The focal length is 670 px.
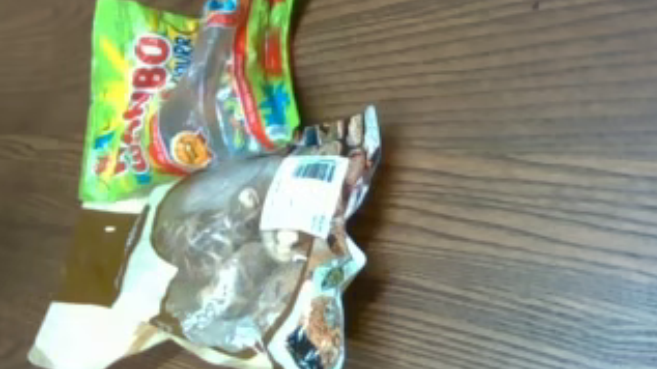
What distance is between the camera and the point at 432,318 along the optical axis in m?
0.34

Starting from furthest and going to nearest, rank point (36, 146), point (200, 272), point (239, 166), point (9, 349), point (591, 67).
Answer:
point (36, 146), point (9, 349), point (239, 166), point (200, 272), point (591, 67)

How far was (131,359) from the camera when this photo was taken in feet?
1.40

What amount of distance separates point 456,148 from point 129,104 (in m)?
0.22

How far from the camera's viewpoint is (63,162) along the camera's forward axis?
20.48 inches

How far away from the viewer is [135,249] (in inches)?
15.95

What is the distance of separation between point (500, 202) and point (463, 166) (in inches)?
1.11

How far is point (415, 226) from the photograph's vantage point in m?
0.36

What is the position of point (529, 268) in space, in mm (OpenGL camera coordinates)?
(94, -40, -322)

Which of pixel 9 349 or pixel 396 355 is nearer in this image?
pixel 396 355

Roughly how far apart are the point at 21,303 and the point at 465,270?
0.34 meters

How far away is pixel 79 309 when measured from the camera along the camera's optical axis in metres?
0.40

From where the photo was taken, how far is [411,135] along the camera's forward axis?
0.38 metres

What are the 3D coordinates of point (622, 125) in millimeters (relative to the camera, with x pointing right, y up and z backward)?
(136, 27, -322)

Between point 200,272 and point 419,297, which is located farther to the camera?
point 200,272

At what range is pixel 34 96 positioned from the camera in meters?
0.57

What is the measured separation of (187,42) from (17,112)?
23.3cm

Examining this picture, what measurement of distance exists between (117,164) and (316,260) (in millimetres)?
182

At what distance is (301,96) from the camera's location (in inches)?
16.59

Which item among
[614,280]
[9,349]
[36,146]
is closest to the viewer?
[614,280]

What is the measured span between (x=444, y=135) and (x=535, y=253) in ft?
0.27

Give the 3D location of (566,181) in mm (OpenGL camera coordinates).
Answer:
(112, 1, -326)

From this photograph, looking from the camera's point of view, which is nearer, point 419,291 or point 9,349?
point 419,291
